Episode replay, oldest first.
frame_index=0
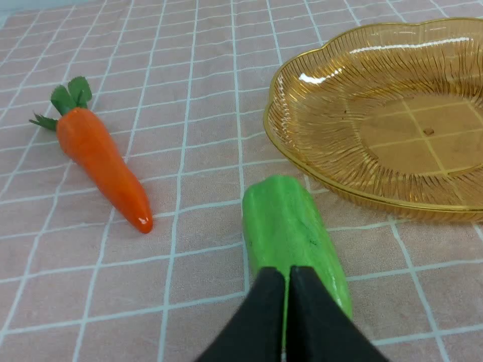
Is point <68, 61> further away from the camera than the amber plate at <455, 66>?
Yes
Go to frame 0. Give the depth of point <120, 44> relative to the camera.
Around 57.0 cm.
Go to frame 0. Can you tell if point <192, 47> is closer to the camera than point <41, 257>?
No
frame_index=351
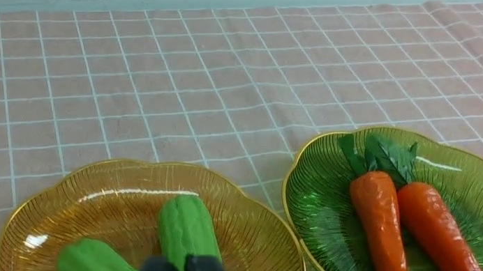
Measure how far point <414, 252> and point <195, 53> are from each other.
Approximately 35.0 cm.
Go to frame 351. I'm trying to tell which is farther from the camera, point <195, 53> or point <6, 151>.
It would be point <195, 53>.
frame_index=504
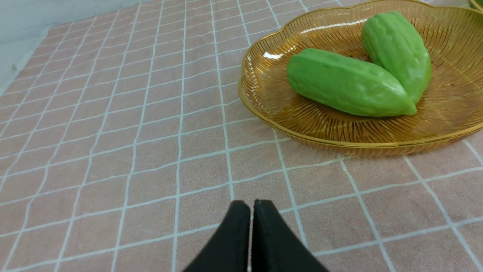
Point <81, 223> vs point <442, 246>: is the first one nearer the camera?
No
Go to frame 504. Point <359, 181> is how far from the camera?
26.5 cm.
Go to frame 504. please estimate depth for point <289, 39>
It's 39.2 cm away.
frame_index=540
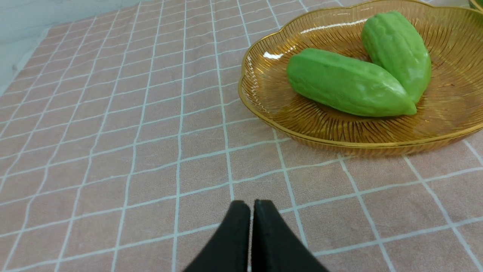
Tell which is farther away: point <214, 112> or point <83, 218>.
Point <214, 112> is deeper.
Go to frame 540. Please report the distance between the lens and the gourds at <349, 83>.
Estimated at 29.3 cm.
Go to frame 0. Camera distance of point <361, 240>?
The depth is 27.5 cm.
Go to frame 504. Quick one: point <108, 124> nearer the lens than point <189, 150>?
No
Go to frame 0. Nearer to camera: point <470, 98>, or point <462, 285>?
Point <462, 285> is in front.
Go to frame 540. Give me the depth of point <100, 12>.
Around 71.5 cm.
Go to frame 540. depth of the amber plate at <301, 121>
32.8 cm or so.
